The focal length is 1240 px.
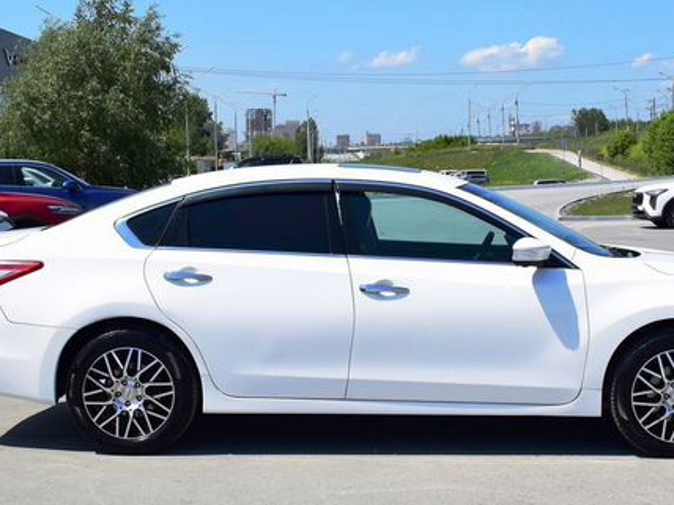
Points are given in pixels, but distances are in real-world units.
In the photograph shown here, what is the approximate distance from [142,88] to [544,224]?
39.6 metres

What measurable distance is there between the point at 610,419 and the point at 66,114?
39.4 m

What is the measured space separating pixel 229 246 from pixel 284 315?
55 cm

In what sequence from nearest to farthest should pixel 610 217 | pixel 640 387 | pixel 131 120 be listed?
pixel 640 387
pixel 610 217
pixel 131 120

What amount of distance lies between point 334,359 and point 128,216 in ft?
4.92

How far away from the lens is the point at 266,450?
716 cm

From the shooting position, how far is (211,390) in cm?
696

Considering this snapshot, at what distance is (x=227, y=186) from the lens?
7.21 m

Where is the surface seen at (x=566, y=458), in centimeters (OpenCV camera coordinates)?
(128, 115, 683)

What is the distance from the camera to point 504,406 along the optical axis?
6.78 meters

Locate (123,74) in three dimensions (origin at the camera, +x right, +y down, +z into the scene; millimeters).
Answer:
(-7628, -6362, 44949)

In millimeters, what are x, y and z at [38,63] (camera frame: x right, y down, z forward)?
(-10732, -6792, 45359)

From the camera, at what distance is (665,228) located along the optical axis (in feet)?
103

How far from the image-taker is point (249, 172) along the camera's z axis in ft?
23.9

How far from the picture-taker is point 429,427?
7704mm

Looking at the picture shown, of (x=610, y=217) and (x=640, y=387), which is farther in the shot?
(x=610, y=217)

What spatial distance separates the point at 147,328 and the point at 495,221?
6.74ft

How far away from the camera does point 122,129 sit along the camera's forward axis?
45036 millimetres

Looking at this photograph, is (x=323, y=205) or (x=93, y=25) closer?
(x=323, y=205)

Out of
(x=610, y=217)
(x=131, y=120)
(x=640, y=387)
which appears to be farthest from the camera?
(x=131, y=120)

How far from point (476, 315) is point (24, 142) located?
1590 inches

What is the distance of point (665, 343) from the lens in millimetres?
6672

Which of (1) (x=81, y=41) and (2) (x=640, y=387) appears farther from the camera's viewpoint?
(1) (x=81, y=41)
